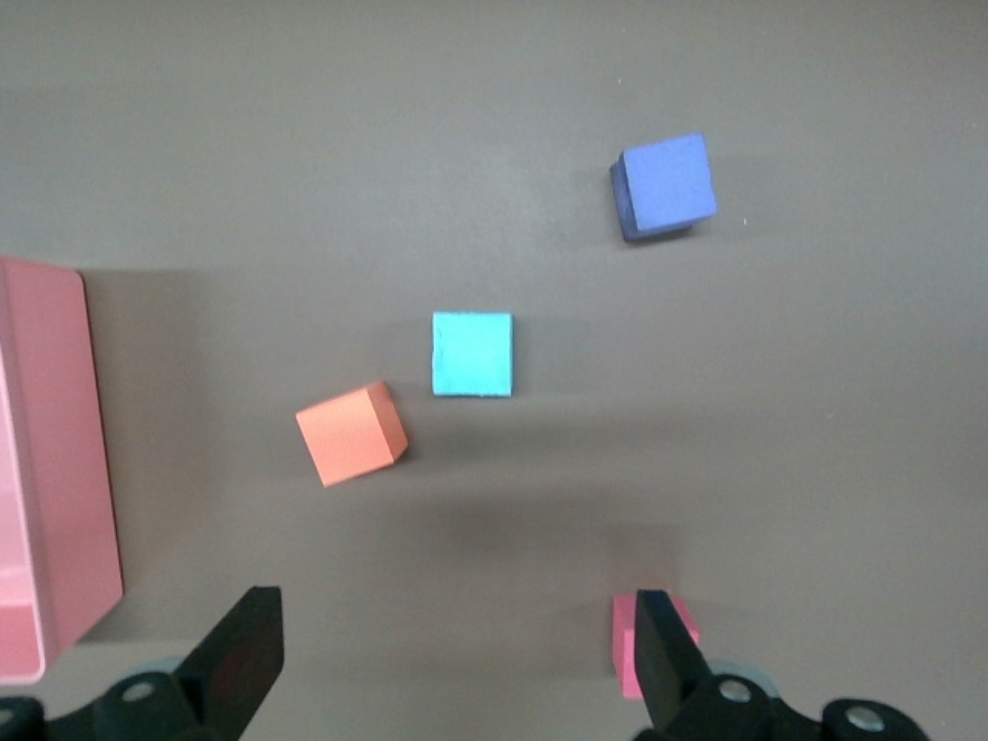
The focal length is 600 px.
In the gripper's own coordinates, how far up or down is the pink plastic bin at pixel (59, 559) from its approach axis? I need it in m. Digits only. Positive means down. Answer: 0.104
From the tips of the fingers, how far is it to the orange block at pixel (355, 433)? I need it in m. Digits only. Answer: 0.308
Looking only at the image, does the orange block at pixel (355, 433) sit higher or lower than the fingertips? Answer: Higher
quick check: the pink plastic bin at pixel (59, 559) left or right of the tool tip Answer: left
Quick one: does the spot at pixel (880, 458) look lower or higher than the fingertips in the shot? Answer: Higher
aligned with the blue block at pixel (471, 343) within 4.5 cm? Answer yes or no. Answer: No
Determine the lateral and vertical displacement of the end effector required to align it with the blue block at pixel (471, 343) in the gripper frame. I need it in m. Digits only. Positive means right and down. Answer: [-0.010, -0.062]
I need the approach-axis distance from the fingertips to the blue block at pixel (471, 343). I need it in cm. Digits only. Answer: 28.9
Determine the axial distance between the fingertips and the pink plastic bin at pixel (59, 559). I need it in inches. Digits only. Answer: 11.2
